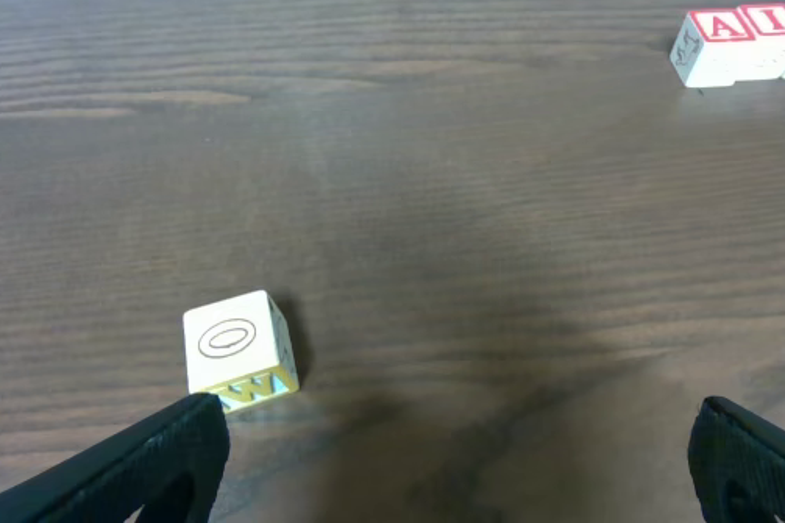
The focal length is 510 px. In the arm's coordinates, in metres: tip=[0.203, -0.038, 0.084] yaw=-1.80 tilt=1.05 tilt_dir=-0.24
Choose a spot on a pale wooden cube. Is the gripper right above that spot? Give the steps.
Pale wooden cube: pixel (239, 345)
Where the gripper would land: (445, 495)
Error right in the picture ≈ -0.071 m
Error up in the picture ≈ 0.041 m
Picture right, in the arm's axes = (cos(yaw), sin(yaw)) = (cos(-1.80), sin(-1.80)) = (-0.227, -0.974)
Picture up, in the arm's axes = (-sin(yaw), cos(yaw)) = (0.974, -0.227)
Move = error right × picture right + error up × picture up = -0.071 × (-0.227, -0.974) + 0.041 × (0.974, -0.227) = (0.056, 0.060) m
New position = tip + move = (0.203, -0.038) + (0.056, 0.060) = (0.259, 0.022) m
Distance to move = √(0.056² + 0.060²) = 0.082 m
Lined up (within 0.02 m)? 0.082 ≥ 0.02, so no
